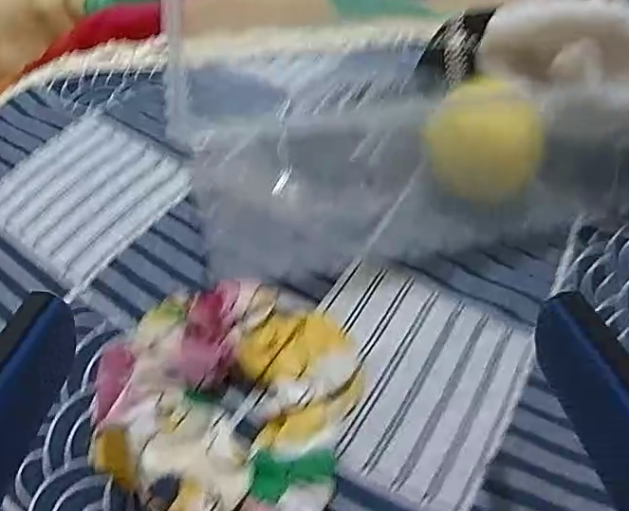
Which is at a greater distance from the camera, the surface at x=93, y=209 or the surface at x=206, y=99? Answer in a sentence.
As for the surface at x=93, y=209 and the surface at x=206, y=99, the farther away is the surface at x=206, y=99.
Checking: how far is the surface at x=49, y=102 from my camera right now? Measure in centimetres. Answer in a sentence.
The depth of the surface at x=49, y=102 is 27.0 cm.
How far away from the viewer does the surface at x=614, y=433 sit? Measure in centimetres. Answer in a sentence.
The surface at x=614, y=433 has a depth from the camera of 8.1 cm.
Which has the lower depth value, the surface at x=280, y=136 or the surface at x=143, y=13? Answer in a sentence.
Checking the surface at x=280, y=136 against the surface at x=143, y=13, the one with less depth is the surface at x=280, y=136.
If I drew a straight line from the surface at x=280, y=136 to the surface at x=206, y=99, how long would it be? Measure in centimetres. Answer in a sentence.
The surface at x=206, y=99 lies at a distance from the surface at x=280, y=136 of about 13.6 cm.
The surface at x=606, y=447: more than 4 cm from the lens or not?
yes
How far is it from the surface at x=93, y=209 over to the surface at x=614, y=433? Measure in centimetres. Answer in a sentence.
Going straight from the surface at x=93, y=209 to the surface at x=614, y=433 covers 20.1 cm.
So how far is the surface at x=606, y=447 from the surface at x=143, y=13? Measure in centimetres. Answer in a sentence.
The surface at x=143, y=13 lies at a distance from the surface at x=606, y=447 of about 45.9 cm.
